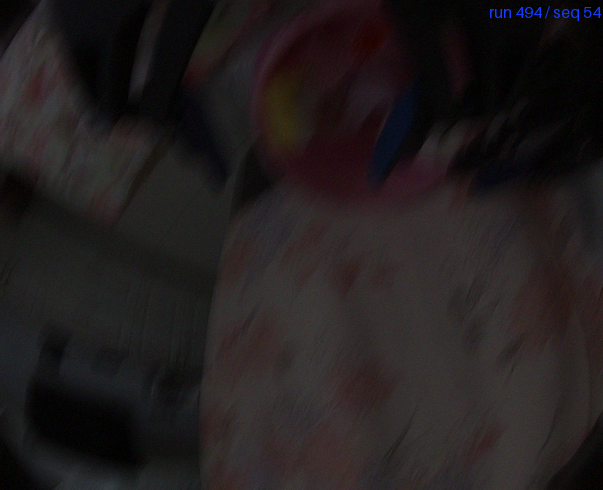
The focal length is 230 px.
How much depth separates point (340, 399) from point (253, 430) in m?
0.066 m
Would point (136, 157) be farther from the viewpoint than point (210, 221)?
no
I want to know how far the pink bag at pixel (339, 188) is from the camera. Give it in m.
0.282 m
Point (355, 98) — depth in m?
0.309 m
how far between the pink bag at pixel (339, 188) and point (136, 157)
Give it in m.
0.285 m
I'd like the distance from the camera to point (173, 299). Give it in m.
1.481 m
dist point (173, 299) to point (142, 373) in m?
0.783 m
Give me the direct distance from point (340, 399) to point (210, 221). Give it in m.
1.214 m
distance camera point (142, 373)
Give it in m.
1.361 m
